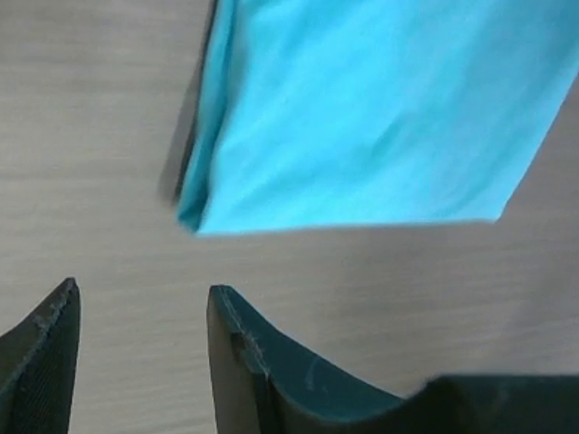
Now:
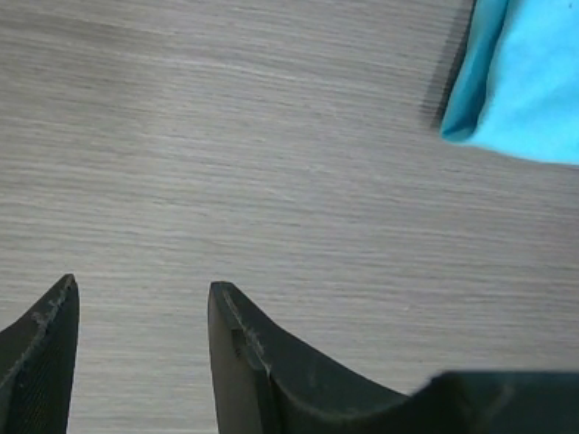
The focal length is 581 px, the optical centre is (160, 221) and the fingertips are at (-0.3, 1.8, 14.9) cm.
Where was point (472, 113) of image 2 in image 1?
[202, 200]
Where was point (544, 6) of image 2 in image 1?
[255, 111]
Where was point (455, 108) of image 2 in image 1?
[186, 197]
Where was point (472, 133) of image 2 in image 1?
[199, 225]
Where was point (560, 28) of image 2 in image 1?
[275, 125]
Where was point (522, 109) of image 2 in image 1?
[244, 200]
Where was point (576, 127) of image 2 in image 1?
[297, 205]
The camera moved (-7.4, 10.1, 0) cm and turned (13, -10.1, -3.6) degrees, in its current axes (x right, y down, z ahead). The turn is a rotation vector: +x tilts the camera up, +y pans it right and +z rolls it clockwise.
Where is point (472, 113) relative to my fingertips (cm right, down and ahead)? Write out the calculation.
In image 1: (202, 200)
Lens distortion: small
Corrected for the turn = (202, 200) rotated by (-13, 10.1, 3.6) degrees = (307, 341)
Parallax in y = 341 − 113 = 228 px
Pixels from centre = 341 − 221 = 120 px
Depth = (focal length × move down − pixels from centre × move ahead) / parallax = (581 × 10.1 − 120 × 0) / 228 = (5868.1 − 0) / 228 = 5868.1 / 228 = 25.7 cm
Right of the camera ≈ 14.0 cm
Down from the camera ≈ -4.8 cm
From the fingertips = (right, down, depth) − fingertips = (14.0, -4.8, 25.7) − (-0.3, 1.8, 14.9) = (14.3, -6.6, 10.8) cm
If I closed now, would that point be between the fingertips? no
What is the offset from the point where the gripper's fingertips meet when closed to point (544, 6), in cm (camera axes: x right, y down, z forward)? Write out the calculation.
In image 1: (255, 111)
Lens distortion: small
Corrected for the turn = (255, 111) rotated by (-13, 10.1, 3.6) degrees = (365, 252)
Parallax in y = 252 − 6 = 246 px
Pixels from centre = 252 − 221 = 31 px
Depth = (focal length × move down − pixels from centre × move ahead) / parallax = (581 × 10.1 − 31 × 0) / 246 = (5868.1 − 0) / 246 = 5868.1 / 246 = 23.9 cm
Right of the camera ≈ 16.0 cm
Down from the camera ≈ -9.0 cm
From the fingertips = (right, down, depth) − fingertips = (16.0, -9.0, 23.9) − (-0.3, 1.8, 14.9) = (16.3, -10.8, 9.0) cm
If I closed now, would that point be between the fingertips? no
